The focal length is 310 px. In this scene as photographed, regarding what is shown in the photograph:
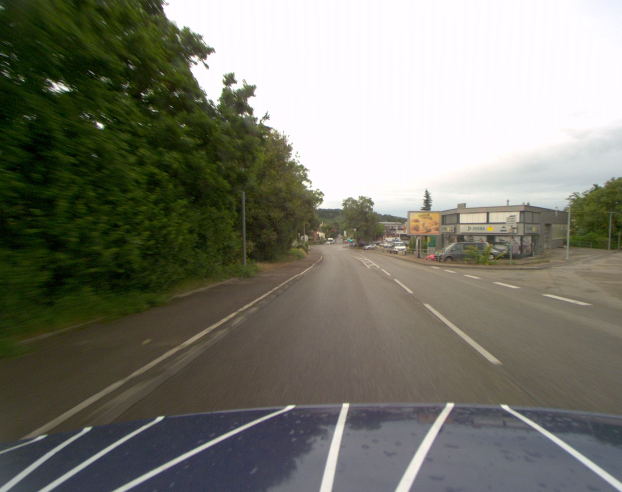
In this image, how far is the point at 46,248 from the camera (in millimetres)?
6746

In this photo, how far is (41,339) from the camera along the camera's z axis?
5.31 m

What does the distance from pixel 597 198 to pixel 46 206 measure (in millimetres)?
70205

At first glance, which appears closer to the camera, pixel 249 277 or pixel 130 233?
pixel 130 233

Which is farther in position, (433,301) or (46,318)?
(433,301)

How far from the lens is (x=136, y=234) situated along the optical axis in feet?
24.5

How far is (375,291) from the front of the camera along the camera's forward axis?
33.7 feet

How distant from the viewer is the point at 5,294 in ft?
16.2

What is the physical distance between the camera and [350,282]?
1333 centimetres

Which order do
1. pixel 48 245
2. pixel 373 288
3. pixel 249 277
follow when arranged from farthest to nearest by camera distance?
pixel 249 277, pixel 373 288, pixel 48 245

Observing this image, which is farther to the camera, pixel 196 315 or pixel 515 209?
pixel 515 209

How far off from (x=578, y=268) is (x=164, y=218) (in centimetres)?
2254

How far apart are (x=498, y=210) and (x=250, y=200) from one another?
98.6ft

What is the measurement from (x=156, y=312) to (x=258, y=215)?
14.0 metres

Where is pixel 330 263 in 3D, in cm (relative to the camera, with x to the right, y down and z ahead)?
(195, 162, 2801)

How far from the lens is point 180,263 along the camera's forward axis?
9.72m

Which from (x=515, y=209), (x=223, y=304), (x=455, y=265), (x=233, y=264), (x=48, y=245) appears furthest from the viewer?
(x=515, y=209)

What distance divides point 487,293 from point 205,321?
7.96 metres

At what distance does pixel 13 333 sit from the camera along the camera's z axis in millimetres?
5112

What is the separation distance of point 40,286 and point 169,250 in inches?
135

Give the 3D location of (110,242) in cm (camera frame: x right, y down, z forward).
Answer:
(-375, -6, 641)

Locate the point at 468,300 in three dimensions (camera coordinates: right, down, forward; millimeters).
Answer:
(4396, 1504, 8083)

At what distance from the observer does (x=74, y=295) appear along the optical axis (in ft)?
20.9
